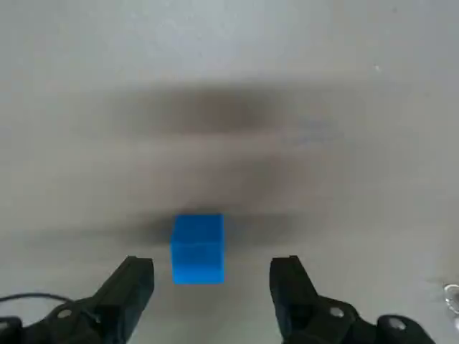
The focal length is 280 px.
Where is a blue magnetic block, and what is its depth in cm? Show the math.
Pixel: (199, 247)
Opposite edges: (197, 214), (197, 283)
Size in the image = 283 − 214 = 69 px
True size ≈ 4.8 cm
Distance = focal length × true size / size in the image = 280 × 4.8 / 69 = 19.5 cm
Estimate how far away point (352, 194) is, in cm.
20.9
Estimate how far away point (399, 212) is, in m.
0.22
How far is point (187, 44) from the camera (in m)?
0.16
